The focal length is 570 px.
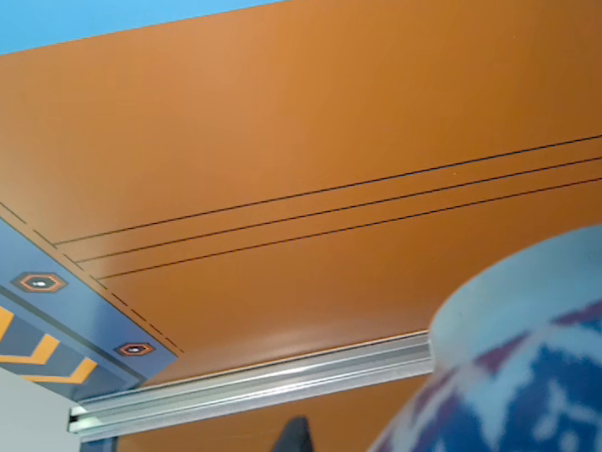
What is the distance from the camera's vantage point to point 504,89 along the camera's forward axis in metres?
0.401

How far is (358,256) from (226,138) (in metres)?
0.230

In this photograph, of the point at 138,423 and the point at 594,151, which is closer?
the point at 594,151

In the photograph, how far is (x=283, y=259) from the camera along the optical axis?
607mm

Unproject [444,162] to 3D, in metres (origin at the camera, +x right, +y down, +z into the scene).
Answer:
(0.125, -0.052, 0.477)

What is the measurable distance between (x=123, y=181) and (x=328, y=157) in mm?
159

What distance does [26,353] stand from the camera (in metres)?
0.744

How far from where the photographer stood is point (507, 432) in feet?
0.213

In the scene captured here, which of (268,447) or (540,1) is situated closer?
(540,1)

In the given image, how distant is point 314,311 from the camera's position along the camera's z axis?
0.729 metres

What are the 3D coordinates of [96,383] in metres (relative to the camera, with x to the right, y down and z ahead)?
(-0.261, 0.185, 0.860)

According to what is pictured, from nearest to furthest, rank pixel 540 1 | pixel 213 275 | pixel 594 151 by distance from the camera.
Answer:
pixel 540 1 < pixel 594 151 < pixel 213 275

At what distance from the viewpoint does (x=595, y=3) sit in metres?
0.333

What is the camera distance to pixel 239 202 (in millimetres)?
511

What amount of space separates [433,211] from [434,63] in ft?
0.650

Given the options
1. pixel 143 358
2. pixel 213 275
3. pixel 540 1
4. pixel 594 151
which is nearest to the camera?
pixel 540 1

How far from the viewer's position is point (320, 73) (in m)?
0.380

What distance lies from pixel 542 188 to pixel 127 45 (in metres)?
0.385

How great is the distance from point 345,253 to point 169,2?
0.337 m

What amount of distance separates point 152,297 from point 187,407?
28.7 centimetres

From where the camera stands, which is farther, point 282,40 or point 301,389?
point 301,389

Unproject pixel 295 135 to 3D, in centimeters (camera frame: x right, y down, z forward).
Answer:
(-0.2, -6.6, 43.6)

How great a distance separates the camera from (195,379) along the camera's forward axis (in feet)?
2.897
